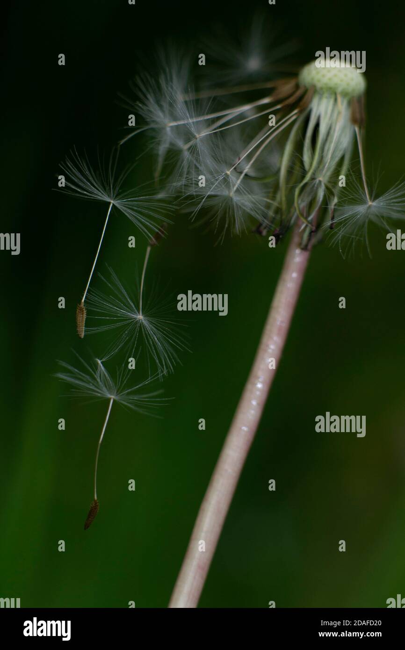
How wide is the detached dandelion seed at (113, 198) from the gripper's point of view? Use millimeters. Number only. Answer: 11
What's the camera's distance to the dandelion stem at (242, 429)? Use millimeters. Number only. Answer: 76
how big is the detached dandelion seed at (113, 198) lengthwise
Use millimeters. Number only. Answer: 20
